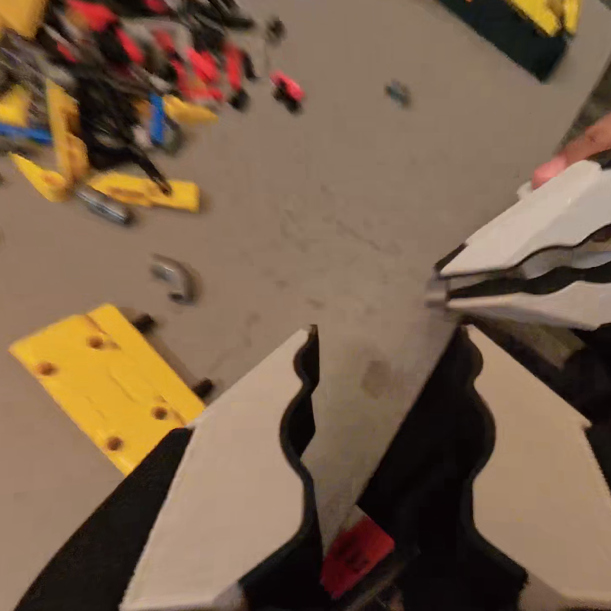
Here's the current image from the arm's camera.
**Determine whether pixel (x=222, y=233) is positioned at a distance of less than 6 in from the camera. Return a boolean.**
False

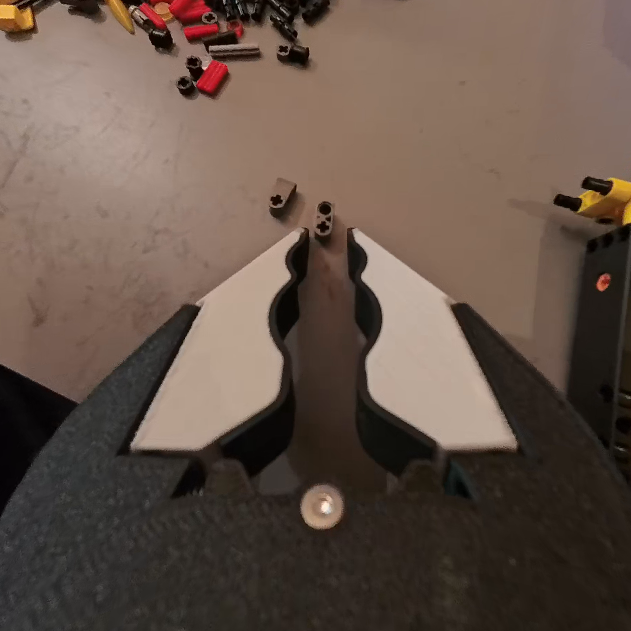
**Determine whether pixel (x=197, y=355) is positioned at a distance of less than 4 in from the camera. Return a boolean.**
True

